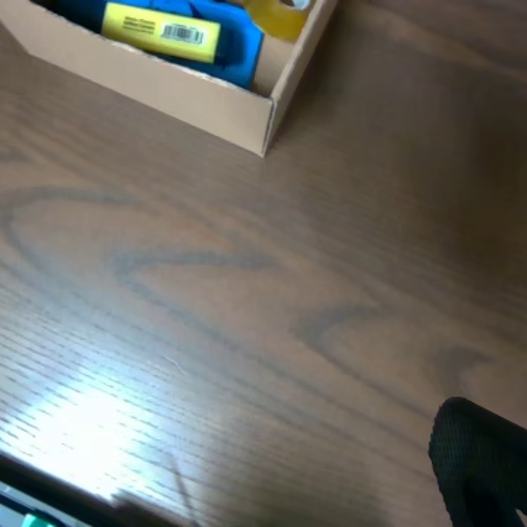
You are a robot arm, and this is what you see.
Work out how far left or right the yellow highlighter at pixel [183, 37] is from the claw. 1.5 centimeters to the left
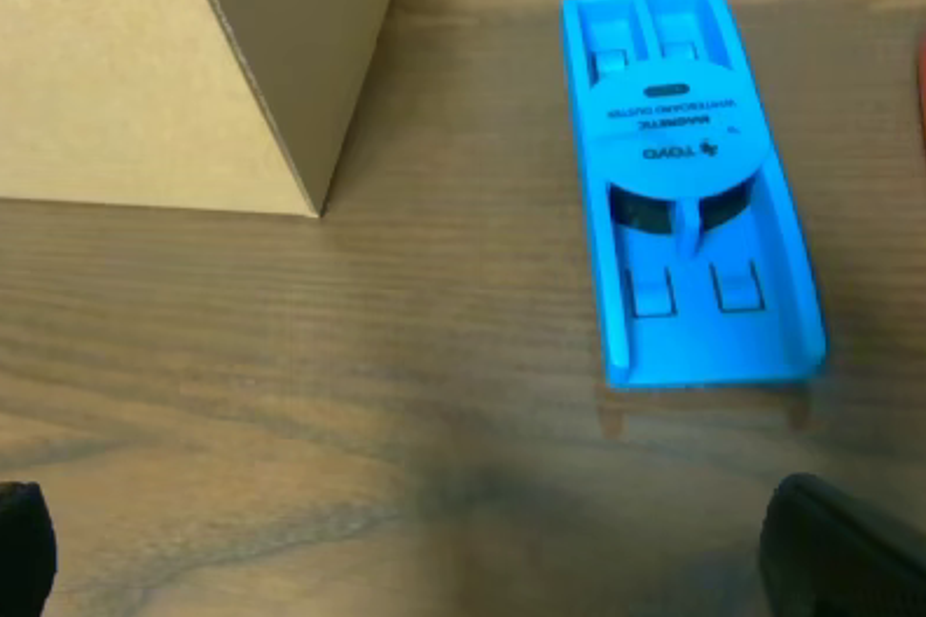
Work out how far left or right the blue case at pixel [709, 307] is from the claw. 8.3 centimeters to the right
